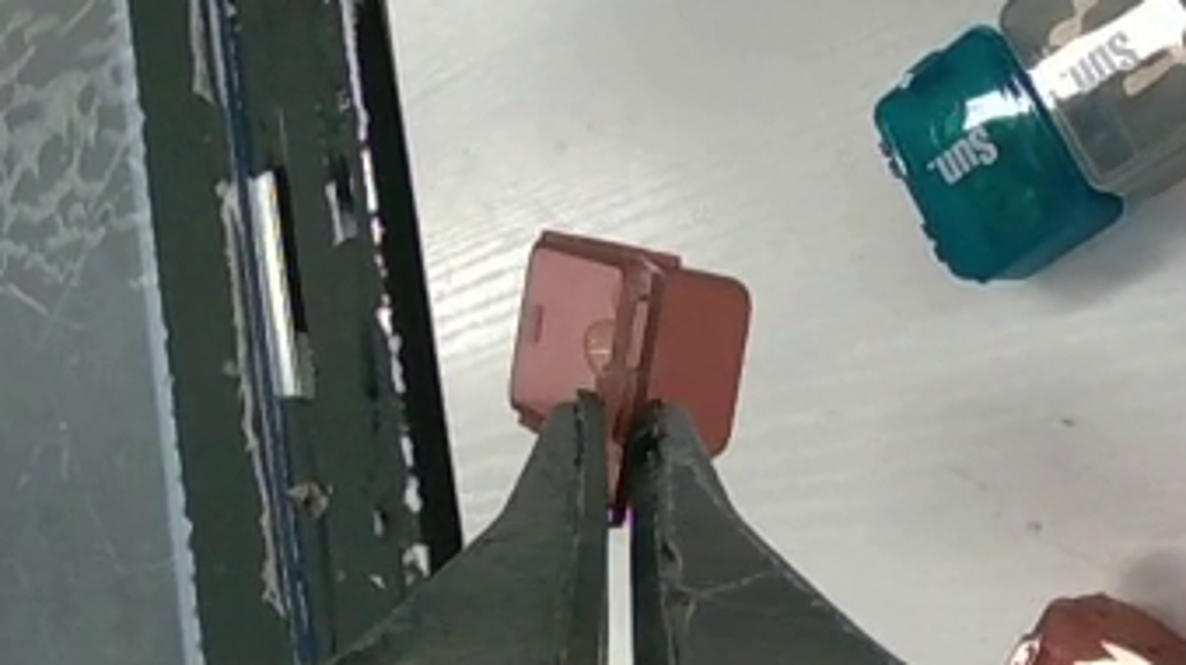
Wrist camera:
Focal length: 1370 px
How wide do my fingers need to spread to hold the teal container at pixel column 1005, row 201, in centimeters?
2.7

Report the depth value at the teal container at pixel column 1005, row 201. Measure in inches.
9.2

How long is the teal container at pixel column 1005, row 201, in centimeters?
4.3

